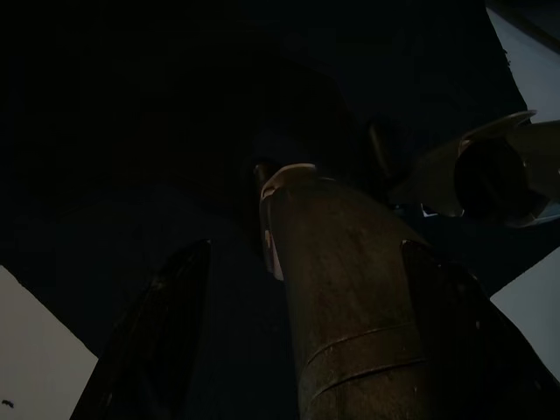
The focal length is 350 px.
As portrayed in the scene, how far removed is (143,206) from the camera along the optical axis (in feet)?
1.904

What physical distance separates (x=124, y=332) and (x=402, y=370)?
0.072m

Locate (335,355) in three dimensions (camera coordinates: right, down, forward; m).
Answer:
(0.018, 0.047, 0.113)

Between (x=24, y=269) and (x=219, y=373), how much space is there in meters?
0.374

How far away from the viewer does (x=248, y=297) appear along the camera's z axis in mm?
640

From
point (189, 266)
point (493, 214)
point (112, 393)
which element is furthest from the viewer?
point (493, 214)

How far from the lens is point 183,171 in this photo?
585 millimetres

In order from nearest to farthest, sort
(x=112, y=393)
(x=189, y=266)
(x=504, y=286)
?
(x=112, y=393), (x=189, y=266), (x=504, y=286)

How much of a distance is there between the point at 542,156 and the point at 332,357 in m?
0.255

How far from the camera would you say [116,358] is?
0.064 m

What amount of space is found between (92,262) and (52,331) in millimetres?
133

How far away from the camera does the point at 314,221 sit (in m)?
0.171

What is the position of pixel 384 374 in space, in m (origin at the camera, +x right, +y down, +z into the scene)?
(0.029, 0.046, 0.097)

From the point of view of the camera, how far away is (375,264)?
13.2cm

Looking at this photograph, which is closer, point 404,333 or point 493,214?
point 404,333

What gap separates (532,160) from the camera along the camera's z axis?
27.0 cm

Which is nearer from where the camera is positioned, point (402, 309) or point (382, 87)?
point (402, 309)

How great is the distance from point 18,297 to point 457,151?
26.06 inches

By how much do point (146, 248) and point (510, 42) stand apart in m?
0.788

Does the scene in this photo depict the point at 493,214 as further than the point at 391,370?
Yes

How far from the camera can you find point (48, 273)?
22.09 inches

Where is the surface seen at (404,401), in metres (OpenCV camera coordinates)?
(0.035, 0.053, 0.097)

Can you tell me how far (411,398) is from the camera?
0.096 metres
